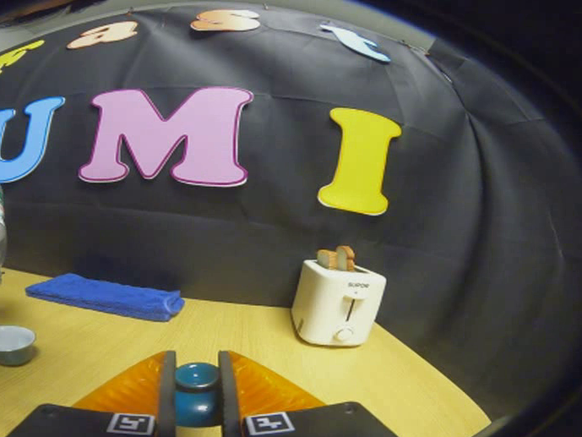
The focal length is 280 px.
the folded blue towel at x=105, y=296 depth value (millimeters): 449
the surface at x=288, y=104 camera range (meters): 0.620
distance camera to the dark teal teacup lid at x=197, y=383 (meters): 0.095
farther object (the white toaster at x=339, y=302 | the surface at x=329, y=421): white toaster at x=339, y=302
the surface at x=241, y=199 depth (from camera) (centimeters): 57.9
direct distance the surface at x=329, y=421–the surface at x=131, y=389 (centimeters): 7.7
